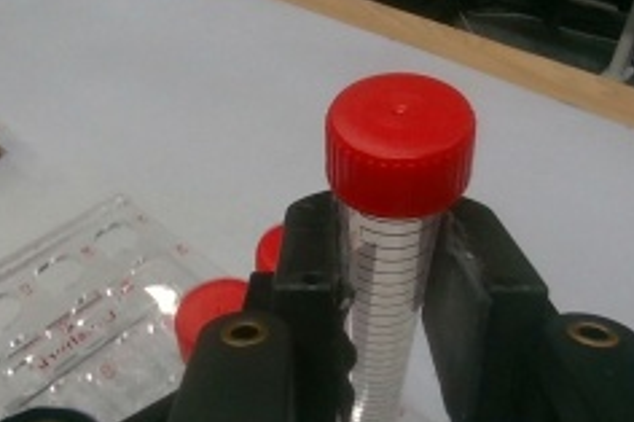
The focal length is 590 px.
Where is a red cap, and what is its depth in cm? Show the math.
Position in the image: (208, 299)
Edge pixels: (178, 333), (235, 280)
Size in pixels = √((235 - 178)² + (333 - 280)²) = 78 px
Physical size ≈ 1.7 cm
Depth = focal length · physical size / size in pixels = 590 · 1.7 / 78 = 12.9 cm
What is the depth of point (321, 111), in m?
0.414
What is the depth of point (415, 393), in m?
0.251
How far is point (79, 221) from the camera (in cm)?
22.2
